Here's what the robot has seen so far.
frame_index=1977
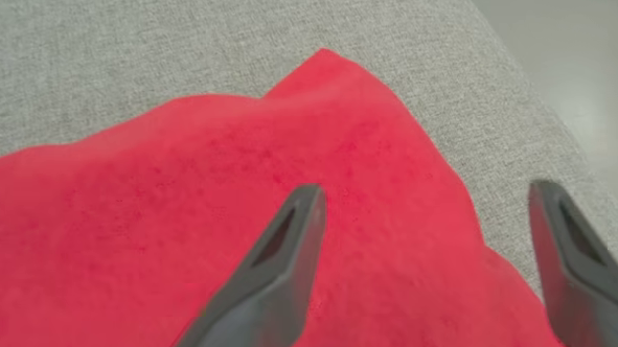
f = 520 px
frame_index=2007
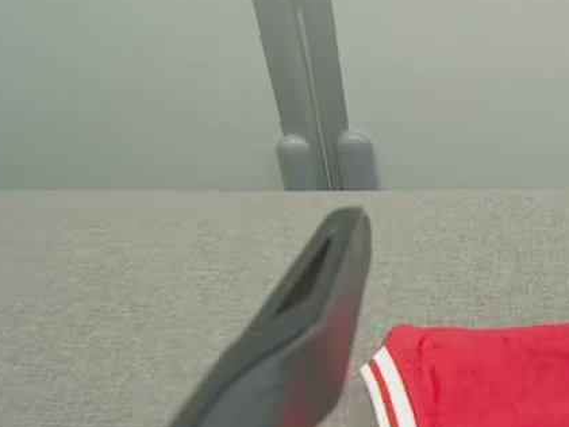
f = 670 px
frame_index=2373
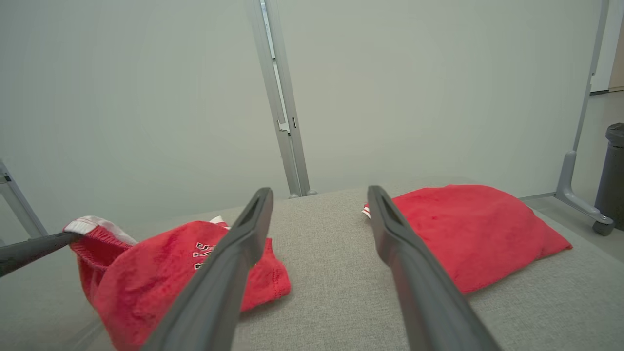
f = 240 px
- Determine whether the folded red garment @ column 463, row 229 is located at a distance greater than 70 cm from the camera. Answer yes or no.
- No.
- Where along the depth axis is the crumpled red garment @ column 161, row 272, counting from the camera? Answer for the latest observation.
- 23.6 cm, roughly.
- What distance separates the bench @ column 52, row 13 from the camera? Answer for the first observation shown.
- That's 26.3 cm.
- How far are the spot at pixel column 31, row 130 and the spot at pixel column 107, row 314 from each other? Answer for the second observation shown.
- ~51.9 cm
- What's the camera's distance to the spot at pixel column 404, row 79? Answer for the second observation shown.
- It's 70.6 cm away.
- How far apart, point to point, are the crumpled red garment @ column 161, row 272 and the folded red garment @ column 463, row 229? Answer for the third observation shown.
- My estimate is 34.6 cm.
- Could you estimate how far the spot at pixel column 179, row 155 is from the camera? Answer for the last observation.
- Looks like 80.4 cm.
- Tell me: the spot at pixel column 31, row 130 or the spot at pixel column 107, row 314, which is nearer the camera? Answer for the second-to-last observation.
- The spot at pixel column 107, row 314 sits closer.
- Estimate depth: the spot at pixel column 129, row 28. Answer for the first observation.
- Somewhere near 25.7 cm.
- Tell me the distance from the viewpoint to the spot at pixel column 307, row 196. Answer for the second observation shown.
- It's roughly 49.8 cm from the lens.
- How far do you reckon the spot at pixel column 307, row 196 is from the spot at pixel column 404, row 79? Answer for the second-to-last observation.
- 27.0 cm
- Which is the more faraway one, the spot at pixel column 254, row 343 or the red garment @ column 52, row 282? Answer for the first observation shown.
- The farther one is the red garment @ column 52, row 282.
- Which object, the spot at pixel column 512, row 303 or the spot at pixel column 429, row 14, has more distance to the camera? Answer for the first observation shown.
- That's the spot at pixel column 429, row 14.
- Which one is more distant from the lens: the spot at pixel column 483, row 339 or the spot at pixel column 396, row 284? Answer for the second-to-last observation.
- That's the spot at pixel column 396, row 284.
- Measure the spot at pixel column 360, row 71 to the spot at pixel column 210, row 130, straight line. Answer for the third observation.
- Around 50.9 cm.
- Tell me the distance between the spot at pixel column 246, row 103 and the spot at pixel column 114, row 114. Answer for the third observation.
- approx 42.7 cm
